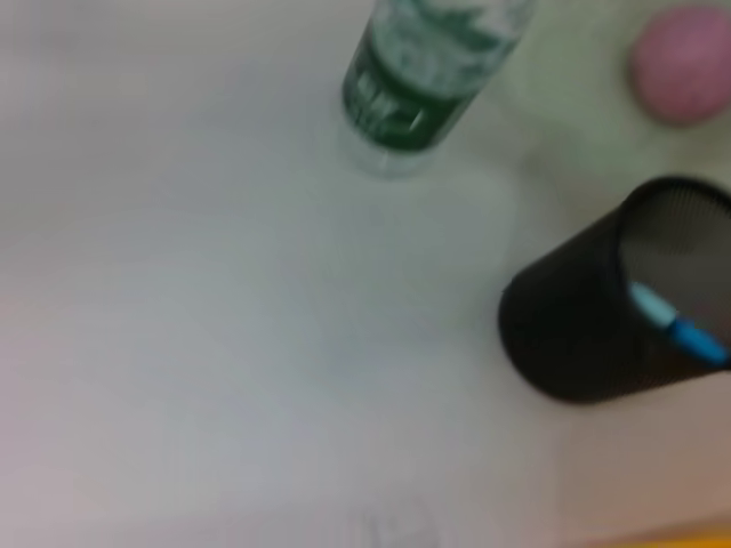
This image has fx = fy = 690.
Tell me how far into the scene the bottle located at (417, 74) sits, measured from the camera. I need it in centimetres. About 29 cm.
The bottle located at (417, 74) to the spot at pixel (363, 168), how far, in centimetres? approx 9 cm
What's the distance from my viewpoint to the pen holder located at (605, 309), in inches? I'd say 10 in.
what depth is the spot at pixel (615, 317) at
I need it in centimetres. The camera is 27 cm from the spot at pixel (615, 317).
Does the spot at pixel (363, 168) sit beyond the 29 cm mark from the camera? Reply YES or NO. YES
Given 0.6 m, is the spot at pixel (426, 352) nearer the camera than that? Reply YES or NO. YES
